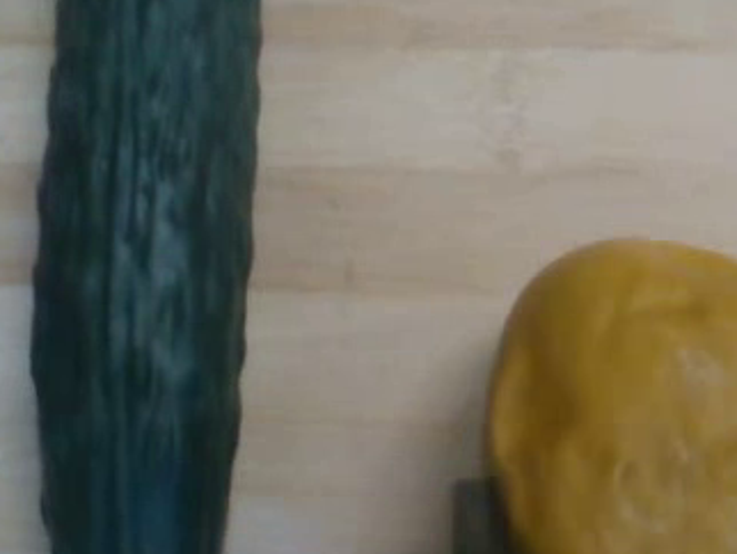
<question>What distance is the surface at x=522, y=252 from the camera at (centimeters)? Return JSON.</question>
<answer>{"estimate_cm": 24.3}</answer>
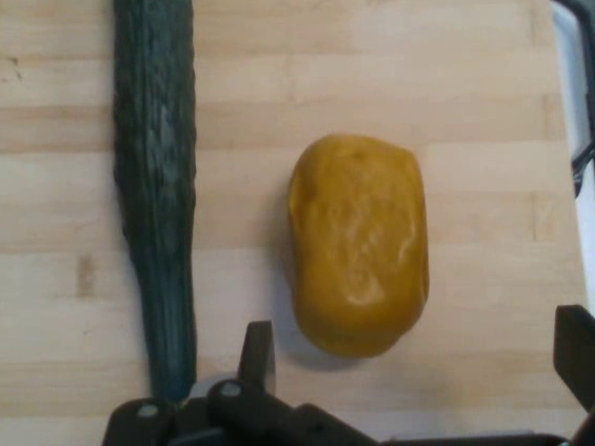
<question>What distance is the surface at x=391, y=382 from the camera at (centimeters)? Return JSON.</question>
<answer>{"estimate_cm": 27.5}</answer>
